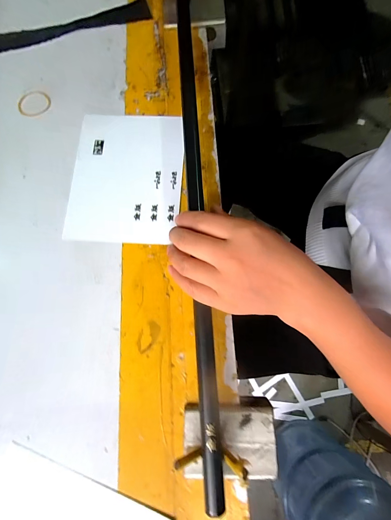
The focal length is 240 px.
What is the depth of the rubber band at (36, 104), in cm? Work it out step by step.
Edges: (17, 104), (51, 104)
Actual span ≈ 4.4 cm
Apparent span = 51 - 17 = 34 px
Distance = focal length · actual span / apparent span = 240 · 4.4 / 34 = 31.1 cm
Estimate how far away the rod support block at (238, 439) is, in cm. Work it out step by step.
Edges: (174, 464), (276, 464)
Actual span ≈ 8.6 cm
Apparent span = 276 - 174 = 102 px
Distance = focal length · actual span / apparent span = 240 · 8.6 / 102 = 20.2 cm
